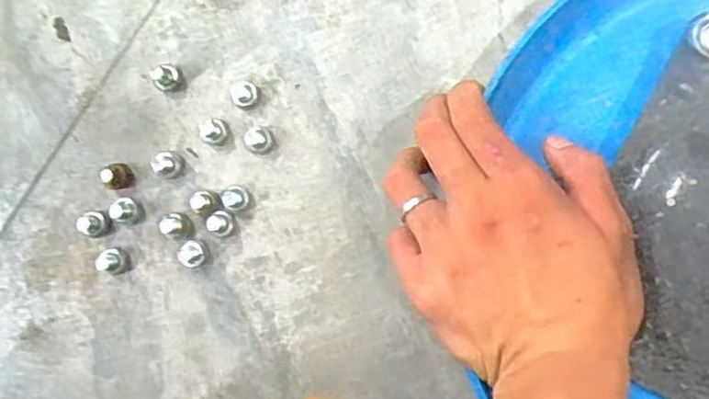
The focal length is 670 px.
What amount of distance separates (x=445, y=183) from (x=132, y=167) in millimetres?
175

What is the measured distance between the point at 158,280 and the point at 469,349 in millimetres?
172

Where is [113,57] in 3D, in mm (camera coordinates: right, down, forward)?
(-132, -78, 366)

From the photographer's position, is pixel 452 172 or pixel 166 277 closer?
pixel 452 172

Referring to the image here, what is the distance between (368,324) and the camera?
0.345m

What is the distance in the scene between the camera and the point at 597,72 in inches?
12.68

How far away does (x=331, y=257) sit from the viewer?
13.68 inches

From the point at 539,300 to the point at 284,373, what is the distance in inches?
5.70

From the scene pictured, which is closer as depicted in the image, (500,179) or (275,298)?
(500,179)

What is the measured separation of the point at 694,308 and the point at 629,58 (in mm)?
120

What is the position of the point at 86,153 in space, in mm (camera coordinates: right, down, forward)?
(-147, -25, 366)

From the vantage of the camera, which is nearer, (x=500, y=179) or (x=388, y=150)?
(x=500, y=179)

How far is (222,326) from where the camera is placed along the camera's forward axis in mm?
357

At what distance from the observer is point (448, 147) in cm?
29.3

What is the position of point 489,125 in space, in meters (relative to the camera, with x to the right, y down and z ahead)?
(0.059, -0.032, 0.291)

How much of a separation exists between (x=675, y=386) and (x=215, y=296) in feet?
0.750

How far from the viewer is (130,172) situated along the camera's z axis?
1.192 feet

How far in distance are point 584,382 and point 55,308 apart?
0.277m

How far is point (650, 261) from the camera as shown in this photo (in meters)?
0.298

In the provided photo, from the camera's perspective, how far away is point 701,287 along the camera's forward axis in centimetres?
28.9

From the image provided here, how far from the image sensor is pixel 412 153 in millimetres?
306
